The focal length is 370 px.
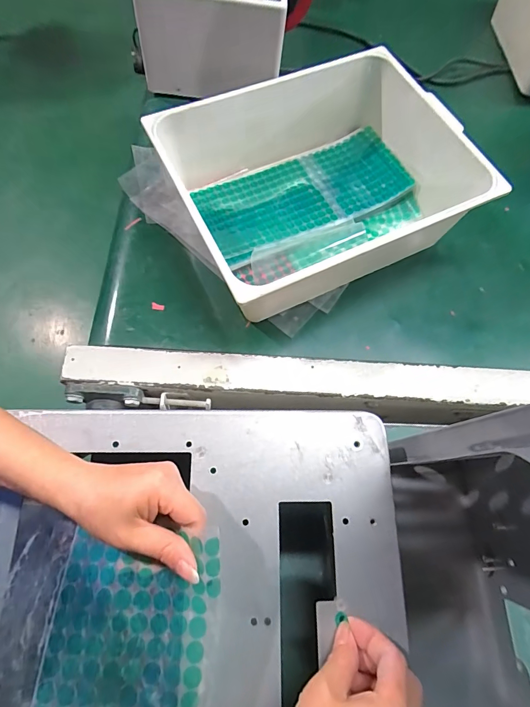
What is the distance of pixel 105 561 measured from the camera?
10.14 inches

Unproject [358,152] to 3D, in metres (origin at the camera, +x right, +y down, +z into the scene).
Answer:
(0.148, -0.317, 0.589)

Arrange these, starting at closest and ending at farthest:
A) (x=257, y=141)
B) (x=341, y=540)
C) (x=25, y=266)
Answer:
(x=341, y=540)
(x=257, y=141)
(x=25, y=266)

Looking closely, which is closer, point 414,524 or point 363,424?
point 363,424

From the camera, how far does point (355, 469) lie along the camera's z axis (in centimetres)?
31.3

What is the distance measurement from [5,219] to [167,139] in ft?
4.05

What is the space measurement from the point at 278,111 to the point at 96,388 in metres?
0.45

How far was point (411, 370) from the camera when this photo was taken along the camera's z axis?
0.48 metres

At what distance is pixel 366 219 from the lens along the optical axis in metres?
0.55

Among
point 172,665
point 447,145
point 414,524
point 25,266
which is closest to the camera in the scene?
point 172,665

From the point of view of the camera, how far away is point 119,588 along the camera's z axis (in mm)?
250

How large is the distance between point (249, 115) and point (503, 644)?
694 millimetres

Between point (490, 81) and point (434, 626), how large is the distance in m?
0.91

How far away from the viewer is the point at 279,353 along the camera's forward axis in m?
0.48

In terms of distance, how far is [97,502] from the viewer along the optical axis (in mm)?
240

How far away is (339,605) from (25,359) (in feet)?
4.32

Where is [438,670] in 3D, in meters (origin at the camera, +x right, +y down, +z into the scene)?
(0.176, 0.322, 0.378)

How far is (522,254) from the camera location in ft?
1.86

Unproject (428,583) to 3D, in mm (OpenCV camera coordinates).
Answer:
(180, 252, 409)

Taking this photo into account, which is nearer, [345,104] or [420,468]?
[420,468]

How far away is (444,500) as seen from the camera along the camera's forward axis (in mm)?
433

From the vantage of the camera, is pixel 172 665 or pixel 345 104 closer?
pixel 172 665

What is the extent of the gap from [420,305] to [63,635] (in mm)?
511
